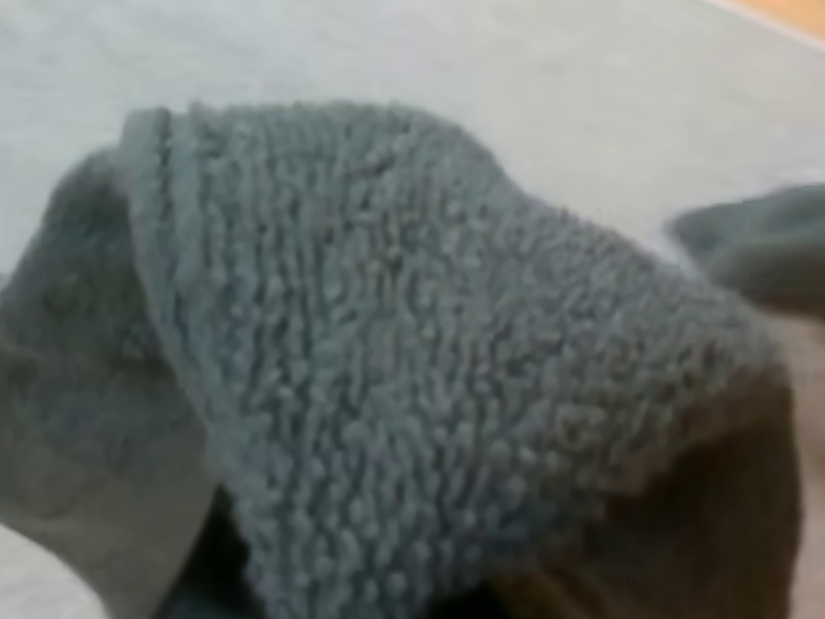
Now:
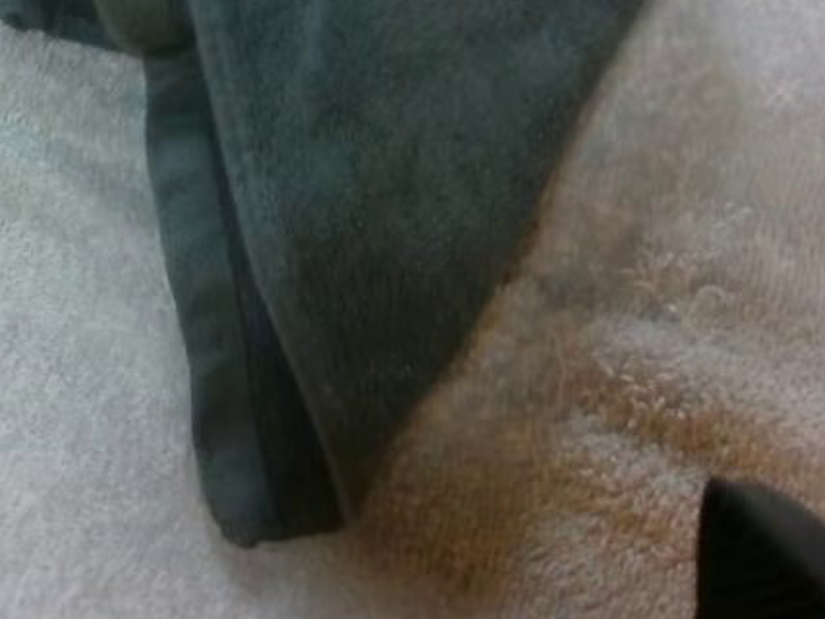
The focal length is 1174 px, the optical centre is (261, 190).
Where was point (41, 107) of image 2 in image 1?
out of view
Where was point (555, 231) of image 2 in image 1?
out of view
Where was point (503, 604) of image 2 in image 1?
out of view
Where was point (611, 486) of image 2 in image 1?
out of view
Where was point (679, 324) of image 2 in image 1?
out of view
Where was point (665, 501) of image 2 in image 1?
out of view
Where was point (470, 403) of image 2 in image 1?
out of view
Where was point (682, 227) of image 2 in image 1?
out of view
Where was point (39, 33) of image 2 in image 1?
out of view
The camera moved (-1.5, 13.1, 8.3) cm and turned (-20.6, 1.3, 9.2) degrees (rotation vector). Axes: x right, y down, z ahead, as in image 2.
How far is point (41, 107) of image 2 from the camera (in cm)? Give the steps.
Same point in image 1: out of view, so can't triangulate
Estimated depth ≈ 35.1 cm
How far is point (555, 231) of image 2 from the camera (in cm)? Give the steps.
Same point in image 1: out of view, so can't triangulate
Estimated depth ≈ 33.4 cm
